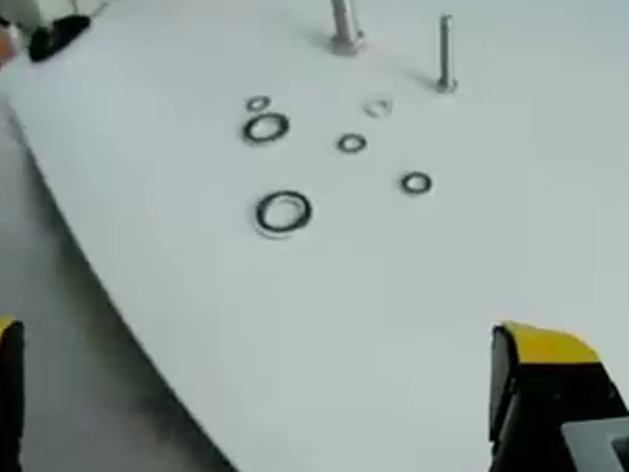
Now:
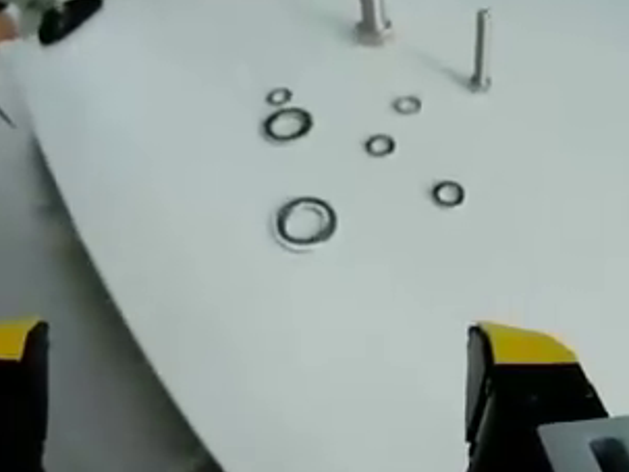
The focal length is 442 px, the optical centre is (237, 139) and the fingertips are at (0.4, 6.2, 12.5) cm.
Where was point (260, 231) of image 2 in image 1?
[240, 223]
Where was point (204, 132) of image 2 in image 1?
[187, 137]
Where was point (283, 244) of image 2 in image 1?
[262, 233]
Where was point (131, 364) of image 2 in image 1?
[128, 360]
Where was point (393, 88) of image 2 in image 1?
[365, 93]
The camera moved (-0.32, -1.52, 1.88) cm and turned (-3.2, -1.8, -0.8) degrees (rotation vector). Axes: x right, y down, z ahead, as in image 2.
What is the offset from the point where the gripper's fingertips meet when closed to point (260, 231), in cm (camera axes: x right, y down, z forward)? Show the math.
In image 1: (240, 223)
Lens distortion: small
With the camera's turn undone = (240, 223) rotated by (3.2, 1.8, 0.8) degrees = (253, 198)
Disparity in y = 198 - 231 = -33 px
Pixels from centre = 198 - 139 = 59 px
Depth = (focal length * move down - pixels from centre * move ahead) / disparity = (442 * (-1.52) - 59 * 1.88) / (-33) = (-671.84 - 110.92) / (-33) = -782.76 / (-33) = 23.7 cm
Right of the camera ~ 1.3 cm
Down from the camera ~ 5.1 cm
Offset = (right, down, depth) - fingertips = (1.3, 5.1, 23.7) - (0.4, 6.2, 12.5) = (0.9, -1.1, 11.2) cm
Between the fingers? no
